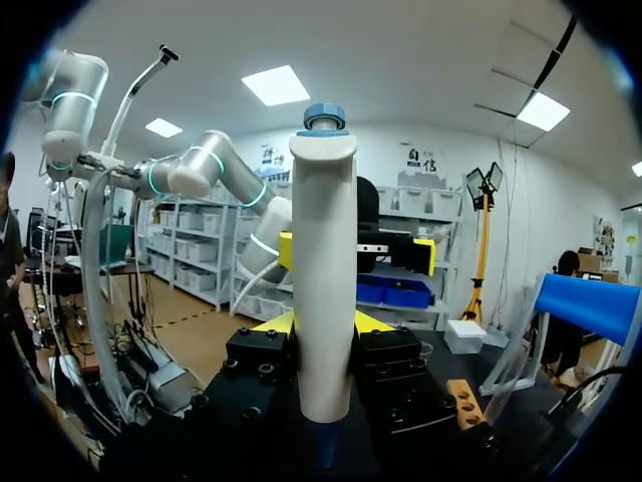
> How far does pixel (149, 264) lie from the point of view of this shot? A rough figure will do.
Roughly 121 inches.
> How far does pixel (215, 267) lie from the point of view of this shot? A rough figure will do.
Roughly 95 inches.
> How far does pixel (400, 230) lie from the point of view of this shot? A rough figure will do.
Roughly 85 inches.
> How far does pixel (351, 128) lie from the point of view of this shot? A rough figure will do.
Roughly 100 inches.
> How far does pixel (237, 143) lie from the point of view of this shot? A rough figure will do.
Roughly 121 inches.
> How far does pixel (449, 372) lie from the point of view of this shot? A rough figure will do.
Roughly 14 inches.
